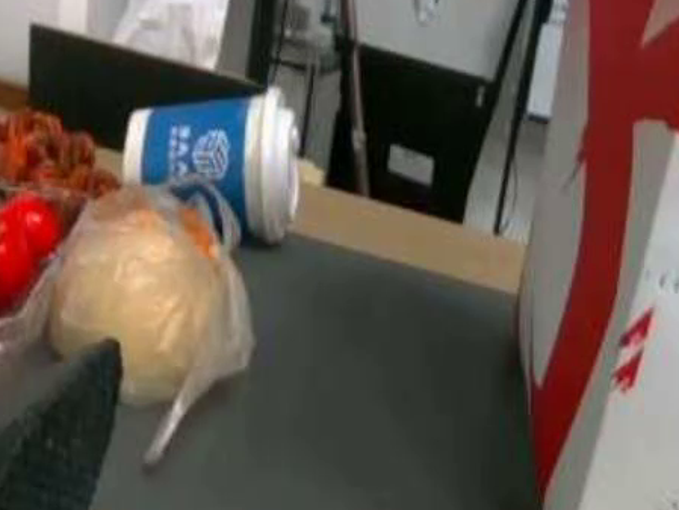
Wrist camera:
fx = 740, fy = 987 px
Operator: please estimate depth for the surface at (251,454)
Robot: About 28.5 cm
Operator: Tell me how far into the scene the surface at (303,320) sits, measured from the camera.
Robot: About 43.0 cm
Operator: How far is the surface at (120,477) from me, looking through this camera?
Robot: About 25.3 cm
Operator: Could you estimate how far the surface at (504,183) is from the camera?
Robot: About 272.7 cm
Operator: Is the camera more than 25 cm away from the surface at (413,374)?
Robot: Yes
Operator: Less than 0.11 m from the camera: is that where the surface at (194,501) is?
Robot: No
